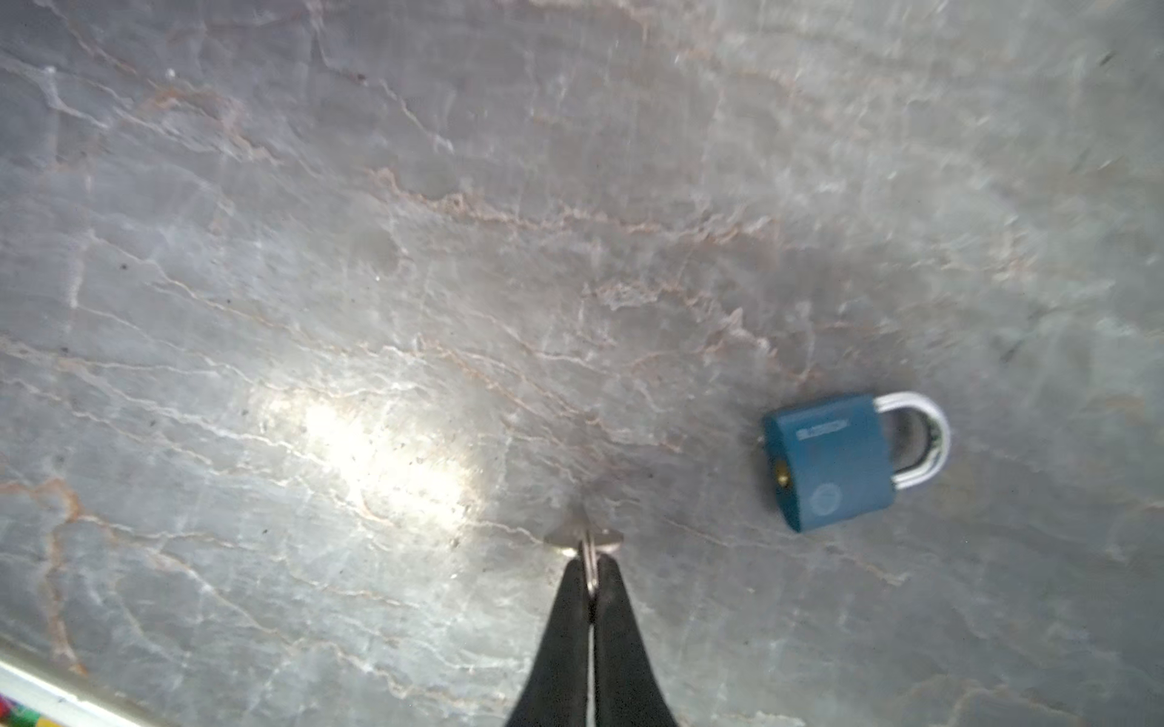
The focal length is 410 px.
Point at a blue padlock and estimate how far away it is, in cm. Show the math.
Pixel: (830, 465)
Edges: (772, 475), (949, 437)
Size in the image = √((949 − 772)² + (475 − 437)²) = 181 px
Real size ≈ 6.4 cm
Distance = focal length × real size ÷ size in the image = 410 × 6.4 ÷ 181 = 14.5 cm
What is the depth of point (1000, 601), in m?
0.155
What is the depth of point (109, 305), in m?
0.126
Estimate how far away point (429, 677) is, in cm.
13.6
